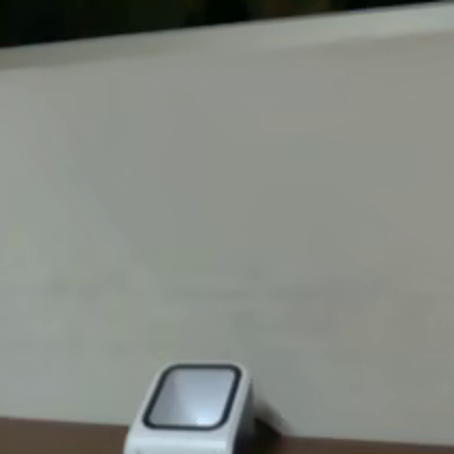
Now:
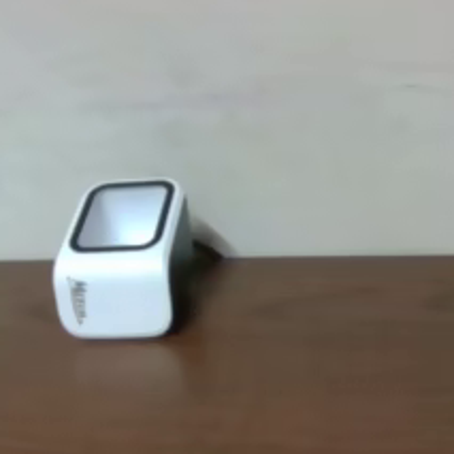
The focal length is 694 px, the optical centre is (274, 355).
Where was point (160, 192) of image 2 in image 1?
[229, 376]
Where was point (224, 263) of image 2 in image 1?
[282, 441]
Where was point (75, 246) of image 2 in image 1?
[147, 422]
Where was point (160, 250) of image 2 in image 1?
[226, 432]
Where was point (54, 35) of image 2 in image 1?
[146, 232]
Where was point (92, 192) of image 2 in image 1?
[165, 371]
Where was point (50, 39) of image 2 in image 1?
[142, 235]
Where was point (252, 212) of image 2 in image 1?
[311, 395]
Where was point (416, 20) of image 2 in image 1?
out of view
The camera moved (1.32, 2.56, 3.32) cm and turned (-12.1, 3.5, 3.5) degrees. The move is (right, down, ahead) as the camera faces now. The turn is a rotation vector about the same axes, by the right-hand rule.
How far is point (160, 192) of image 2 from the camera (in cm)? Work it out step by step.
Match in image 1: (229, 376)
Lens distortion: small
Without the rotation = (229, 376) rotated by (12.1, -3.5, -3.5) degrees = (182, 232)
Shift in y = 232 − 192 = 40 px
Pixels from centre = 232 − 355 = -123 px
Depth = (focal length × move down − pixels from centre × move ahead) / shift = (694 × 2.56 − (-123) × 3.32) / 40 = (1776.64 − (-408.36)) / 40 = 2185 / 40 = 54.6 cm
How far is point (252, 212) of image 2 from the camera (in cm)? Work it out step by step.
Match in image 1: (311, 395)
Lens distortion: small
Without the rotation = (311, 395) rotated by (12.1, -3.5, -3.5) degrees = (266, 247)
Shift in y = 247 − 212 = 35 px
Pixels from centre = 247 − 355 = -108 px
Depth = (focal length × move down − pixels from centre × move ahead) / shift = (694 × 2.56 − (-108) × 3.32) / 35 = (1776.64 − (-358.56)) / 35 = 2135.2 / 35 = 61.0 cm
